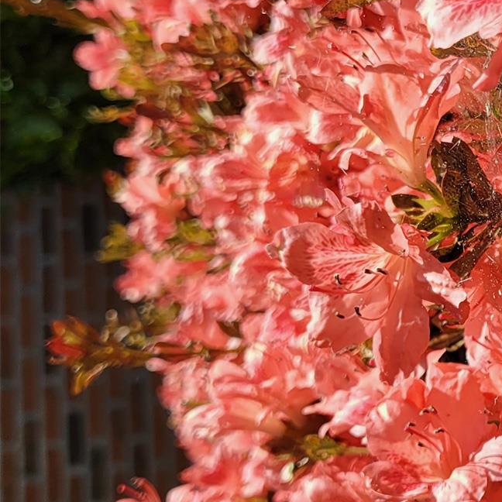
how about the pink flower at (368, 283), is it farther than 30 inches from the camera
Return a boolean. false
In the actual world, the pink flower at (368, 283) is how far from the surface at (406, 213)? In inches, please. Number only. 0.9
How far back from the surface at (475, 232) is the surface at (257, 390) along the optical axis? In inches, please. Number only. 6.5
